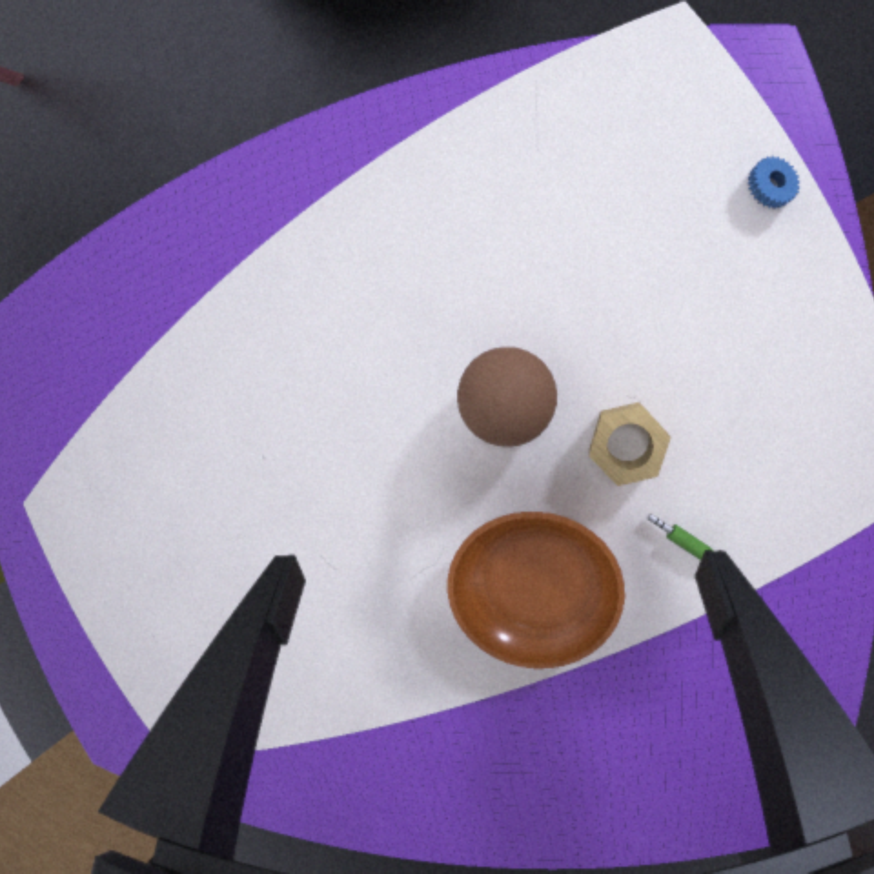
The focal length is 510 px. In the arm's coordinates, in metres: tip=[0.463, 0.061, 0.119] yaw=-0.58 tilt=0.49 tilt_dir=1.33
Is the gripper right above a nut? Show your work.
Nut: at (634, 467)
Going straight down, the gripper lands at: (546, 458)
Offset right in the picture ≈ 0.040 m
Offset up in the picture ≈ 0.000 m
Picture right, in the arm's axes = (cos(yaw), sin(yaw)) = (cos(-0.58), sin(-0.58)) = (0.836, -0.548)
Picture up, in the arm's axes = (-sin(yaw), cos(yaw)) = (0.548, 0.836)
Move = offset right * picture right + offset up * picture up = 0.040 * (0.836, -0.548) + 0.000 * (0.548, 0.836) = (0.033, -0.022) m
Target = tip + move = (0.463, 0.061) + (0.033, -0.022) = (0.496, 0.039) m
Distance to move = sqrt(0.033^2 + (-0.022)^2) = 0.040 m
Lined up (within 0.02 m)? 0.040 >= 0.02, so no
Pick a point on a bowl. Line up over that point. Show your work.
Bowl: at (536, 590)
Going straight down, the gripper lands at: (546, 458)
Offset right in the picture ≈ -0.005 m
Offset up in the picture ≈ -0.068 m
Picture right, in the arm's axes = (cos(yaw), sin(yaw)) = (cos(-0.58), sin(-0.58)) = (0.836, -0.548)
Picture up, in the arm's axes = (-sin(yaw), cos(yaw)) = (0.548, 0.836)
Move = offset right * picture right + offset up * picture up = -0.005 * (0.836, -0.548) + (-0.068) * (0.548, 0.836) = (-0.041, -0.054) m
Target = tip + move = (0.463, 0.061) + (-0.041, -0.054) = (0.422, 0.007) m
Distance to move = sqrt((-0.041)^2 + (-0.054)^2) = 0.068 m
Lined up already (within 0.02 m)? 0.068 >= 0.02, so no
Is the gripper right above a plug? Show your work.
Plug: at (681, 538)
Going straight down, the gripper lands at: (546, 458)
Offset right in the picture ≈ 0.065 m
Offset up in the picture ≈ -0.036 m
Picture right, in the arm's axes = (cos(yaw), sin(yaw)) = (cos(-0.58), sin(-0.58)) = (0.836, -0.548)
Picture up, in the arm's axes = (-sin(yaw), cos(yaw)) = (0.548, 0.836)
Move = offset right * picture right + offset up * picture up = 0.065 * (0.836, -0.548) + (-0.036) * (0.548, 0.836) = (0.035, -0.066) m
Target = tip + move = (0.463, 0.061) + (0.035, -0.066) = (0.498, -0.005) m
Distance to move = sqrt(0.035^2 + (-0.066)^2) = 0.075 m
Lined up (within 0.02 m)? 0.075 >= 0.02, so no
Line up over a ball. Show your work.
Ball: at (507, 396)
Going straight down, the gripper lands at: (546, 458)
Offset right in the picture ≈ -0.012 m
Offset up in the picture ≈ 0.034 m
Picture right, in the arm's axes = (cos(yaw), sin(yaw)) = (cos(-0.58), sin(-0.58)) = (0.836, -0.548)
Picture up, in the arm's axes = (-sin(yaw), cos(yaw)) = (0.548, 0.836)
Move = offset right * picture right + offset up * picture up = -0.012 * (0.836, -0.548) + 0.034 * (0.548, 0.836) = (0.009, 0.035) m
Target = tip + move = (0.463, 0.061) + (0.009, 0.035) = (0.472, 0.096) m
Distance to move = sqrt(0.009^2 + 0.035^2) = 0.036 m
Lined up already (within 0.02 m)? 0.036 >= 0.02, so no
